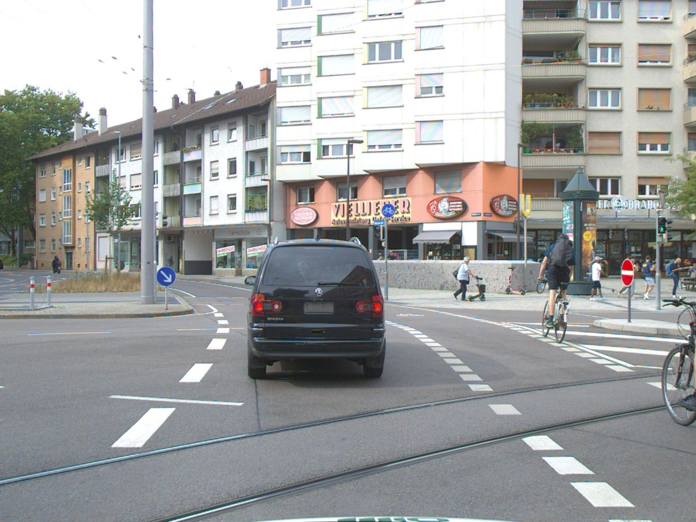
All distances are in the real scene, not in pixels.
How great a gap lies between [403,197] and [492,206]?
6.45m

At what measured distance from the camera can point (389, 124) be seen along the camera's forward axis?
45678 mm

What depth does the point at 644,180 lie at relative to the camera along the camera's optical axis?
4586 centimetres

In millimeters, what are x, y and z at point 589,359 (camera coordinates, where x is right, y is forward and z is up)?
(3720, 10784, -1451)

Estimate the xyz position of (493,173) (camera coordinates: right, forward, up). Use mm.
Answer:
(8903, 42689, 5057)

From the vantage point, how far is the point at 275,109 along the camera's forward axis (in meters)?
54.2

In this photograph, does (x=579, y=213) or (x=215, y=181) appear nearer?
(x=579, y=213)

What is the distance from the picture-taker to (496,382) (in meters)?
8.80

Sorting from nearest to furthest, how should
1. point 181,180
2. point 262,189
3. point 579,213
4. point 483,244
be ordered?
point 579,213 < point 483,244 < point 262,189 < point 181,180

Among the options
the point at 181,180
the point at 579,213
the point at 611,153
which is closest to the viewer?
the point at 579,213

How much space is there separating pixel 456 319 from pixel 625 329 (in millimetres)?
4834

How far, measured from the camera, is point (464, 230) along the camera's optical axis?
43.0 metres

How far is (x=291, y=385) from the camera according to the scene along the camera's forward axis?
848 cm

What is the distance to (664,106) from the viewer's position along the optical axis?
45871 mm

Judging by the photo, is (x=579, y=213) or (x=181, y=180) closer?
(x=579, y=213)

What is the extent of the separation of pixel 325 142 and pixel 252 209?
958 cm

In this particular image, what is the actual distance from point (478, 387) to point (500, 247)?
37.7m

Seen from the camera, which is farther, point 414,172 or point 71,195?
point 71,195

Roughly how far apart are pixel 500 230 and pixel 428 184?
545cm

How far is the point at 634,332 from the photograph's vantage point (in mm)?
14641

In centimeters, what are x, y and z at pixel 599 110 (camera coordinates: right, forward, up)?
(1646, 4576, 938)

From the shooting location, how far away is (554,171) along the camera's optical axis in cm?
4683

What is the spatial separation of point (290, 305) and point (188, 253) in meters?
56.2
